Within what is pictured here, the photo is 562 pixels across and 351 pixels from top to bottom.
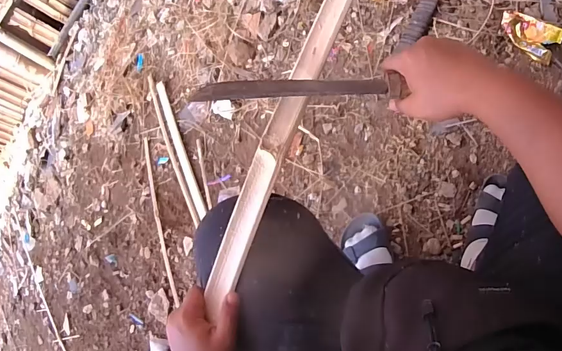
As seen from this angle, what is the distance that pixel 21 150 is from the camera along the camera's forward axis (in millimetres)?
1448

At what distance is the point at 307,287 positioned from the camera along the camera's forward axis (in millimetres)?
456

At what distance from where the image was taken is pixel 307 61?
17.10 inches

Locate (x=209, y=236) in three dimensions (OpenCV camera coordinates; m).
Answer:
(-0.091, 0.078, 0.488)

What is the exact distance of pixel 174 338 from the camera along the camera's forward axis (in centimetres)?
44.7

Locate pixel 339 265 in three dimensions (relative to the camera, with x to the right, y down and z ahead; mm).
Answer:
(71, 115, 488)

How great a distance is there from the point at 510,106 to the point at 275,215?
11.96 inches

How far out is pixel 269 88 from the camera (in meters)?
0.428

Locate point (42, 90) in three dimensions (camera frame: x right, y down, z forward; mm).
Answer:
(-1054, -319, 1453)

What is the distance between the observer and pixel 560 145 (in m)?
0.263

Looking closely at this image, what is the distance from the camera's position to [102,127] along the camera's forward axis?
1.252 meters

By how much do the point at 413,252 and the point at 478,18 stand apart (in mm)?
556

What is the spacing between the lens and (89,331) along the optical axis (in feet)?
3.751

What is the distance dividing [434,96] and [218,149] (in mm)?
737

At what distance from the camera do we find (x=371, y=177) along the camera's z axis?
83.3 cm
